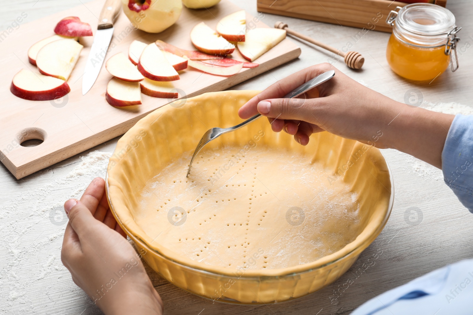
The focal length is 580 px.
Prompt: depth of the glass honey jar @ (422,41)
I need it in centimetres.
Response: 70.9

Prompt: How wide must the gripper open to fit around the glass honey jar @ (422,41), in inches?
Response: 3.2

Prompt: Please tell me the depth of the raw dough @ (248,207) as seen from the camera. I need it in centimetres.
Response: 59.8

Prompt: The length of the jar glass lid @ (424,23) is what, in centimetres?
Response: 7.2

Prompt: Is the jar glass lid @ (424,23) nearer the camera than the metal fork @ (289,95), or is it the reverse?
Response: metal fork

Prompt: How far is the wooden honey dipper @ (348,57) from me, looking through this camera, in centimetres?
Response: 76.0

